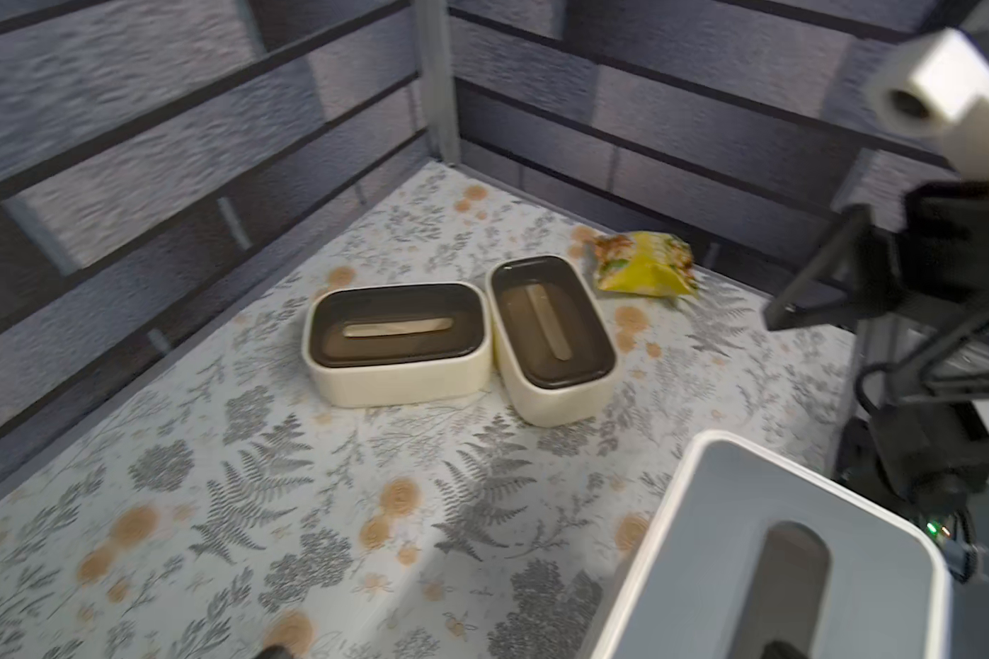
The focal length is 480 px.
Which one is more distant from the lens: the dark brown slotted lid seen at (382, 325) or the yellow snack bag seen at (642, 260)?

the yellow snack bag

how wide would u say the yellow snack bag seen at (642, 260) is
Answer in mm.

88 millimeters

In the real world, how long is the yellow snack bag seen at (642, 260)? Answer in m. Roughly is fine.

0.13 meters

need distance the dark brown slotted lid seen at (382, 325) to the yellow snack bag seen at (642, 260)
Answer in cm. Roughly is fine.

34 centimeters

